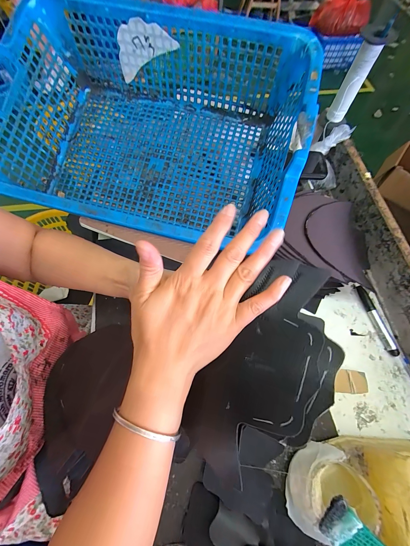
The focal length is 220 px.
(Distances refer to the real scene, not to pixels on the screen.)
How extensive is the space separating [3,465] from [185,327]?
0.652 feet

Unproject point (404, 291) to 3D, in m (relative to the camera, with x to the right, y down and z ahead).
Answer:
(0.335, 0.037, 0.394)

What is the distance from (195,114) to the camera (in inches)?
19.87

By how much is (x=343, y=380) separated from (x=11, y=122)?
0.709m

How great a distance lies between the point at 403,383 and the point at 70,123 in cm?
80.5

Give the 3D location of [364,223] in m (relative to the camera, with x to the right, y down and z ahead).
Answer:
(0.317, -0.093, 0.476)

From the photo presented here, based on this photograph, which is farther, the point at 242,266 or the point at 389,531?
the point at 389,531

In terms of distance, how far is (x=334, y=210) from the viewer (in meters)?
0.456

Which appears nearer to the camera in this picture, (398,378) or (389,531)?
(389,531)

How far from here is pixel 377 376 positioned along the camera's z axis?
375mm

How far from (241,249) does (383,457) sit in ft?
0.980

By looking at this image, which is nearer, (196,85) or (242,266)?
(242,266)

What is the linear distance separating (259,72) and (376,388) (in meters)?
0.570

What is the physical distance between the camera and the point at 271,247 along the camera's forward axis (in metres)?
0.198

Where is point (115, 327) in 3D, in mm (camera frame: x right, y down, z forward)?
(-137, 87, 329)

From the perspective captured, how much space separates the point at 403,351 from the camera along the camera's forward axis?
1.297 feet

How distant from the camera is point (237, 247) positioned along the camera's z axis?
0.637 ft

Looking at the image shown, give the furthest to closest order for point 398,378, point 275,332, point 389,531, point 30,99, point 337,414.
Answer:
point 30,99, point 398,378, point 337,414, point 389,531, point 275,332

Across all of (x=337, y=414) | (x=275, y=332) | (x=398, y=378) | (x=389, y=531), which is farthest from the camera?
(x=398, y=378)

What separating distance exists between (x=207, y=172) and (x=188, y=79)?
17.4 cm

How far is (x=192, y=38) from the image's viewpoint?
0.403 meters

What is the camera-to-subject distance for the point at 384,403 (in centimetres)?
35.6

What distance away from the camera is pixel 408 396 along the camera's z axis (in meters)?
0.365
